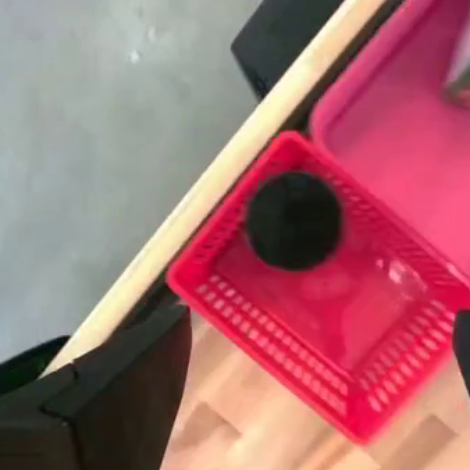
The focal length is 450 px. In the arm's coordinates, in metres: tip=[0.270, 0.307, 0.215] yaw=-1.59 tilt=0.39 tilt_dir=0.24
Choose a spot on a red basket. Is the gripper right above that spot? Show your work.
Red basket: pixel (342, 324)
Going straight down, the gripper lands at: (331, 284)
Gap right in the image ≈ 0.008 m
Gap up in the image ≈ -0.028 m
Image right, in the arm's axes = (cos(yaw), sin(yaw)) = (cos(-1.59), sin(-1.59)) = (-0.019, -1.000)
Image up, in the arm's axes = (-sin(yaw), cos(yaw)) = (1.000, -0.019)
Move = gap right × image right + gap up × image up = 0.008 × (-0.019, -1.000) + (-0.028) × (1.000, -0.019) = (-0.028, -0.007) m
Goal = tip + move = (0.270, 0.307) + (-0.028, -0.007) = (0.242, 0.300) m
Distance to move = √((-0.028)² + (-0.007)²) = 0.029 m
Lined up (within 0.02 m)? 0.029 ≥ 0.02, so no
